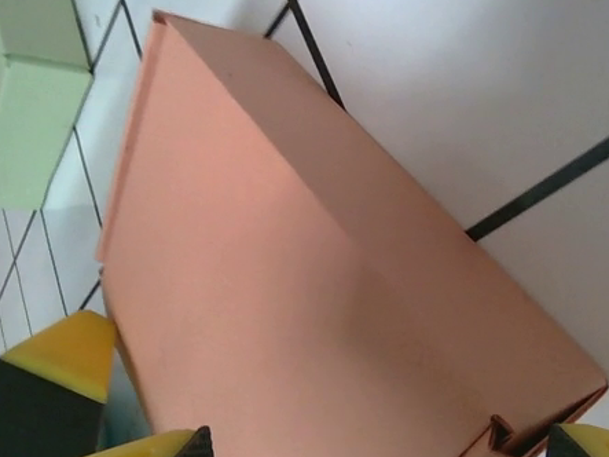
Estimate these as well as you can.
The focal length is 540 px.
> Would pulling the green box at (19, 77) to the right bring it closer to the centre of the photo?
Yes.
> If a marble started at the green box at (19, 77) and rolled straight toward the right edge of the photo, would it cross the photo's centre line?
Yes.
